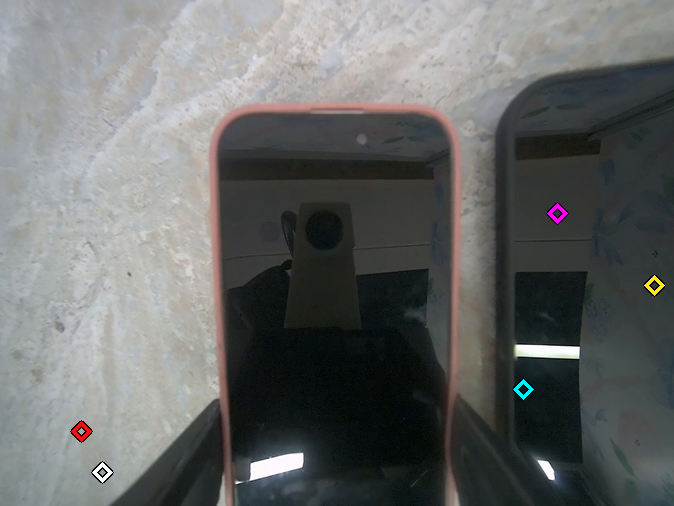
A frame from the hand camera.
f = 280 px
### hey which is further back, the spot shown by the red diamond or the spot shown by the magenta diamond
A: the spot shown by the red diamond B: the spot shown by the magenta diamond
A

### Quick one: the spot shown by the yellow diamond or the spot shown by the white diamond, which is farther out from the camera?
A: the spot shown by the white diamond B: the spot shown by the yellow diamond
A

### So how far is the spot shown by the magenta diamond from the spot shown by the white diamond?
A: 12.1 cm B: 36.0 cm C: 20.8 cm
C

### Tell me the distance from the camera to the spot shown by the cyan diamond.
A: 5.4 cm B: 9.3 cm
B

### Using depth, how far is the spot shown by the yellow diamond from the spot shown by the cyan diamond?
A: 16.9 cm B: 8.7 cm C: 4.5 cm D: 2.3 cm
C

